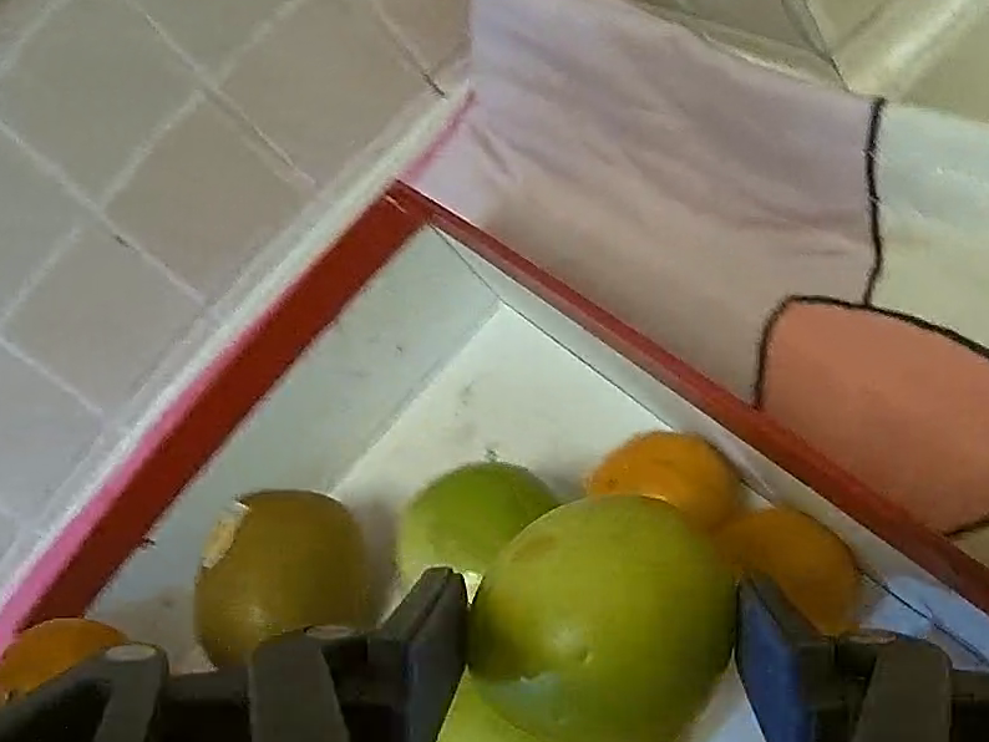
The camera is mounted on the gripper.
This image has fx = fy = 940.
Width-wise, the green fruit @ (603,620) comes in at 3.6 centimetres.
